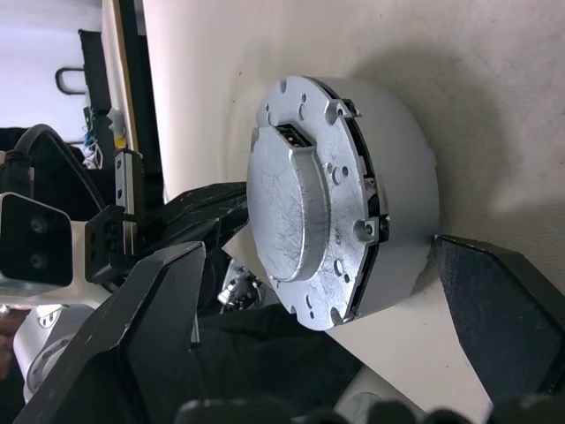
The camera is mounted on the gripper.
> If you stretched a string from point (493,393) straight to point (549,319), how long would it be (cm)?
Somewhere around 2.5 cm.
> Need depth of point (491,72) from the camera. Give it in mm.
Around 89 mm.
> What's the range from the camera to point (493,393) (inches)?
That's 3.0 in.
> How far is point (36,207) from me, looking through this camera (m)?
0.149 m from the camera.
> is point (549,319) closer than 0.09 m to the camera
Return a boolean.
true
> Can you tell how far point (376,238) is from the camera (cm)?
Looks like 9.1 cm.
